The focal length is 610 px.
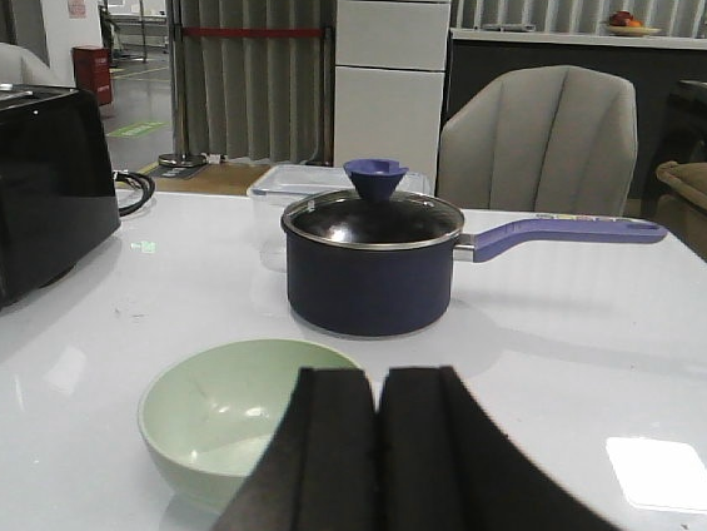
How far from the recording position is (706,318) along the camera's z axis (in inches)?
24.05

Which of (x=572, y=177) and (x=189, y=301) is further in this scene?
(x=572, y=177)

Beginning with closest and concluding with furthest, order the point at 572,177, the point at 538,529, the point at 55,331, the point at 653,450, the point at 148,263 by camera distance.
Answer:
the point at 538,529
the point at 653,450
the point at 55,331
the point at 148,263
the point at 572,177

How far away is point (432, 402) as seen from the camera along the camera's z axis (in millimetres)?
104

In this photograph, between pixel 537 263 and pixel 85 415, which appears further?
pixel 537 263

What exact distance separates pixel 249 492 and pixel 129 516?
31.8 centimetres

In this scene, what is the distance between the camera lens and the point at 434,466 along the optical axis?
0.089 meters

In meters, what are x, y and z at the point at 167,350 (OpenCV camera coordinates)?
(-0.157, 0.071, 0.526)

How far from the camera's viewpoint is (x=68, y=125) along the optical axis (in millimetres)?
630

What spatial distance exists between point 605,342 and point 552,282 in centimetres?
13.4

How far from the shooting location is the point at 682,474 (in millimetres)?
401

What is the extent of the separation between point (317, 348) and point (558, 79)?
4.467 ft

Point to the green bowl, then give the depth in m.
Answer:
(224, 415), 0.442 m

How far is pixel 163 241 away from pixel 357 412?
0.703 metres

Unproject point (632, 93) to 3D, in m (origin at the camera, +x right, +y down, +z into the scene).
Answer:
(0.656, -0.405, 1.437)

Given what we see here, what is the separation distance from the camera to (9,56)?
163.6cm

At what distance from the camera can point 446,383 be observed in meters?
0.109

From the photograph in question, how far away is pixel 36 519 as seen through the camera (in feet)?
1.158
